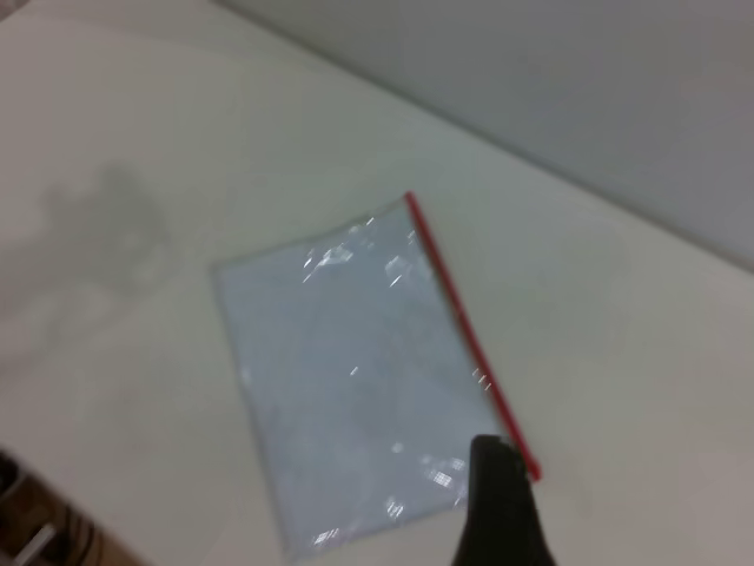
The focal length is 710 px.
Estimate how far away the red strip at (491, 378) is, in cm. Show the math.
Physical span ≈ 33.6 cm
Edge pixels: (406, 195), (538, 480)
Apparent span = √((538 − 406)² + (480 − 195)²) = 314 px
Distance = focal length × physical span / apparent span = 710 × 33.6 / 314 = 76.0 cm
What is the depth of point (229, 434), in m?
0.674
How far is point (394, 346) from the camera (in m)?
0.713
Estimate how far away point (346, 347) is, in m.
0.714
